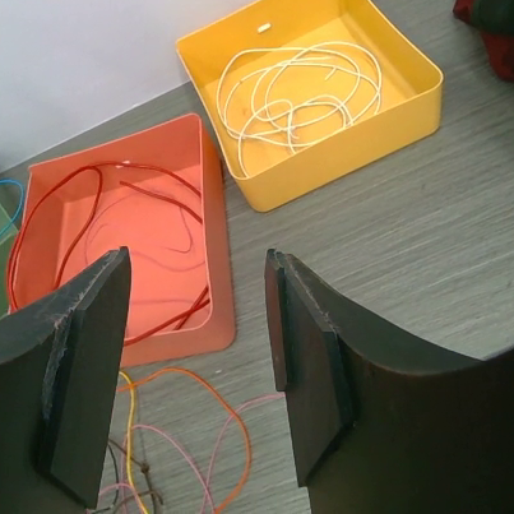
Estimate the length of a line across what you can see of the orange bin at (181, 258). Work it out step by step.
Actual size ≈ 19.0 cm
Opposite edges: (20, 252), (225, 233)
Apparent size = sqrt((225 - 20)^2 + (252 - 233)^2) = 206 px
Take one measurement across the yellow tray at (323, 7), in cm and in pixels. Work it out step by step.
Actual size ≈ 19.2 cm
Opposite edges: (216, 129), (403, 35)
Apparent size = sqrt((403 - 216)^2 + (129 - 35)^2) = 209 px
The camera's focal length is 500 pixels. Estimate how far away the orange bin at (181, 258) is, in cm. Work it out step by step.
Depth = focal length * actual size / apparent size = 500 * 19.0 / 206 = 46.1 cm
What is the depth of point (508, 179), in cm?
38.1
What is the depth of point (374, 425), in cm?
6.1
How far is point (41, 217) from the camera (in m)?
0.49
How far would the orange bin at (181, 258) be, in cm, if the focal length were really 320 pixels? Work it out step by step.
Depth = focal length * actual size / apparent size = 320 * 19.0 / 206 = 29.5 cm
